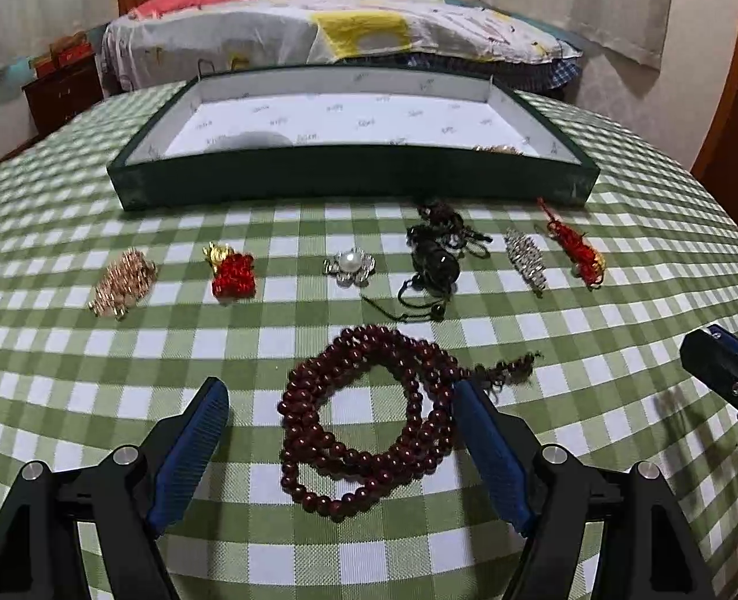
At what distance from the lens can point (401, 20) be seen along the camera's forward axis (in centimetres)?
51.8

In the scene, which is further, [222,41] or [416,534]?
[222,41]

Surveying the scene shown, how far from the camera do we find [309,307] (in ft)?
0.50

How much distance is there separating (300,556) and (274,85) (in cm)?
38.6

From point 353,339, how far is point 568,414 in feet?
0.31

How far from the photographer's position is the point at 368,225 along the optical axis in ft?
0.63

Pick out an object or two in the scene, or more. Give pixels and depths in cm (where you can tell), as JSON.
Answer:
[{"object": "bed", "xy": [342, 27], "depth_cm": 45.7}, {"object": "dark wooden nightstand", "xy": [64, 91]}]

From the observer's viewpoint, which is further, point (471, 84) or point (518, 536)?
point (471, 84)

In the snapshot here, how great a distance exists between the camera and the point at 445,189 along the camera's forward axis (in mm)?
209

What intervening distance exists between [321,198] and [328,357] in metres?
0.11

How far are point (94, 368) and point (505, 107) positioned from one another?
40.3 cm

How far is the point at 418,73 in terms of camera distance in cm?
32.5

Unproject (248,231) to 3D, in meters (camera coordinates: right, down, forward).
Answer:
(-0.064, -0.037, 0.182)

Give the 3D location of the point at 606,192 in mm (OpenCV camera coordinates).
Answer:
(209, -91, 252)

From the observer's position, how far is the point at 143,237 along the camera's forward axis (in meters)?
0.17

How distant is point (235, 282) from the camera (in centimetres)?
14.8

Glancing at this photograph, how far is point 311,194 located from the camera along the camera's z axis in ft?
0.67
